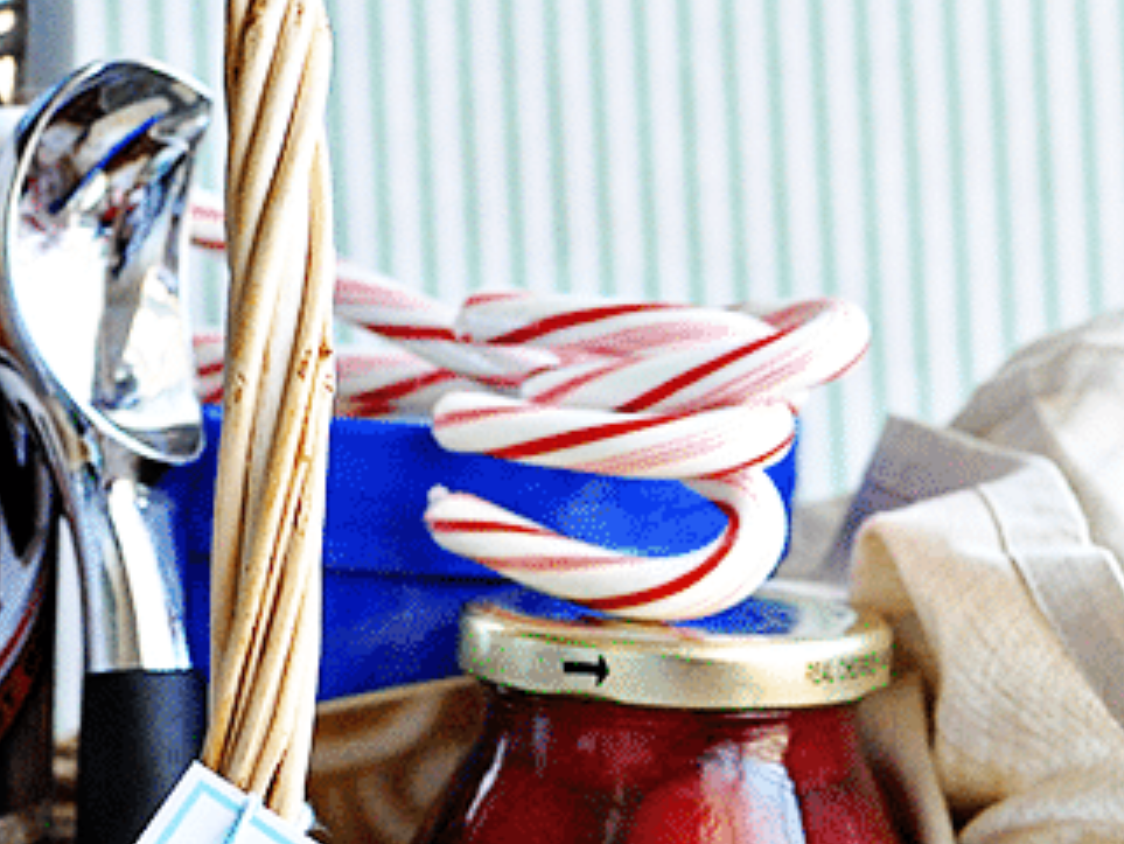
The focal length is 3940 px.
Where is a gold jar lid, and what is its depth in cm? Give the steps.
Pixel: (688, 653)
Edge pixels: (460, 653), (891, 653)
Span in the image = 891 − 460 = 431 px
True span ≈ 6.5 cm
Distance = focal length × true span ÷ span in the image = 3940 × 6.5 ÷ 431 = 59.4 cm
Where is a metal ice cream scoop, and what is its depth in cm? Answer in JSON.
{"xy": [110, 404], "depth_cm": 62.6}
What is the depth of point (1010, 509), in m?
0.643
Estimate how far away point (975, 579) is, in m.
0.632
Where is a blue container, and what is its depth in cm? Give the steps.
Pixel: (411, 565)
Edge pixels: (180, 565), (789, 502)
Span in the image = √((789 − 180)² + (565 − 502)²) = 612 px
True span ≈ 10.2 cm
Distance = focal length × true span ÷ span in the image = 3940 × 10.2 ÷ 612 = 65.7 cm
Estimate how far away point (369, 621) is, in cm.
66.3
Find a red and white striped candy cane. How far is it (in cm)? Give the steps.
Pixel: (709, 362)
Edge pixels: (519, 386), (866, 341)
Span in the image = √((866 − 519)² + (386 − 341)²) = 350 px
True span ≈ 5.5 cm
Distance = focal length × true span ÷ span in the image = 3940 × 5.5 ÷ 350 = 61.9 cm
